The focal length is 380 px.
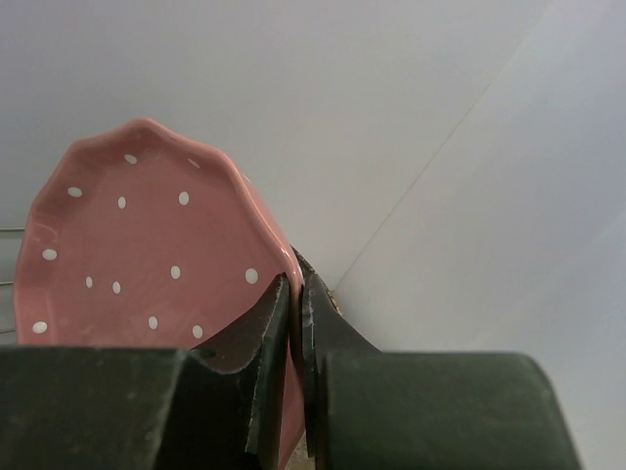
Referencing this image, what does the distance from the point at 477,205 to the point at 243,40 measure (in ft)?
1.347

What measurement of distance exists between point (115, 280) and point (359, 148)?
0.372 metres

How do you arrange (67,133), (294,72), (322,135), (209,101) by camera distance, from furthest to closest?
(322,135)
(294,72)
(209,101)
(67,133)

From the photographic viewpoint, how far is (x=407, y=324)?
2.139 ft

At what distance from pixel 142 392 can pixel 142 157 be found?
17.7 centimetres

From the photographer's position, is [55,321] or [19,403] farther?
[55,321]

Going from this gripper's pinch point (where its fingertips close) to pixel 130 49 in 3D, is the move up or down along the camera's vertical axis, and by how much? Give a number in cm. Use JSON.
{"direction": "up", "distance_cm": 15.2}

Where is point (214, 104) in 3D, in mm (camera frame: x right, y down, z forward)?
(-87, -121, 338)

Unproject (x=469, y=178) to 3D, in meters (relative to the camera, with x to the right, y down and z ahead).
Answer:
(0.233, -0.093, 0.573)

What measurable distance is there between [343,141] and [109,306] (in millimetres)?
348

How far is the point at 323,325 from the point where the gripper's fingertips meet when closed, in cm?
5.7

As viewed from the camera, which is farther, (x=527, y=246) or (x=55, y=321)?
(x=527, y=246)

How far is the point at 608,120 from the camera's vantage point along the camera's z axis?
1.506ft

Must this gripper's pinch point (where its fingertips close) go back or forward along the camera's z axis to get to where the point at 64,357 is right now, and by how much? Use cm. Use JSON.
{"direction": "back", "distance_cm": 11.6}

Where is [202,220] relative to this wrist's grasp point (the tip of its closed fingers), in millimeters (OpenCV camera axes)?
(-43, -25, 22)

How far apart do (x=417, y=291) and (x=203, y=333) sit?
0.520 metres

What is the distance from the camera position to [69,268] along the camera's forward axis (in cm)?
21.5

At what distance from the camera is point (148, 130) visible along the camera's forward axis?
0.572ft

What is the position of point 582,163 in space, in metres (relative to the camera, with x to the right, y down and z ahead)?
(0.340, -0.098, 0.479)

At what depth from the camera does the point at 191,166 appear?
17.3 cm

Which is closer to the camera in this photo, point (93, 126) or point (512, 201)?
point (93, 126)

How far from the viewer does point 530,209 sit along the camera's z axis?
520mm

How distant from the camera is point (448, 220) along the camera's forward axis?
1.961 feet

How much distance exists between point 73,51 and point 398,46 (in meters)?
0.311

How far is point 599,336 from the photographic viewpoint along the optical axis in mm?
475

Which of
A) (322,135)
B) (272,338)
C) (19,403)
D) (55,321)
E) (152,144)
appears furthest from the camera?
(322,135)

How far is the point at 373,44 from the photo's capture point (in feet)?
1.289
